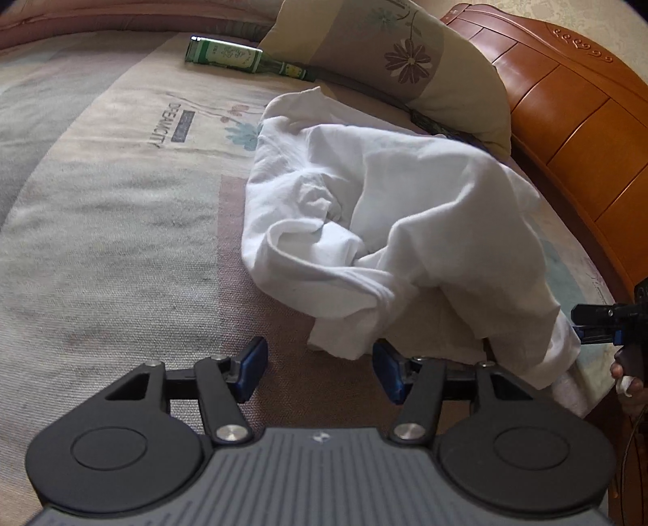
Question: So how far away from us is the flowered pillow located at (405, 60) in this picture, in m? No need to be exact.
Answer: Roughly 0.48 m from the viewpoint.

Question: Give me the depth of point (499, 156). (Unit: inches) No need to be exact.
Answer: The camera is 25 in from point (499, 156).

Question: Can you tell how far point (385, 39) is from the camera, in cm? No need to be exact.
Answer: Close to 45 cm.

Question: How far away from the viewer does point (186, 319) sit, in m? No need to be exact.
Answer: Point (186, 319) sits about 0.15 m away.

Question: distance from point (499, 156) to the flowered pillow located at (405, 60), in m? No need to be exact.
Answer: Estimated: 0.35 m.

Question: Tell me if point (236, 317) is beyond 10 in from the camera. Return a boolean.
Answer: False

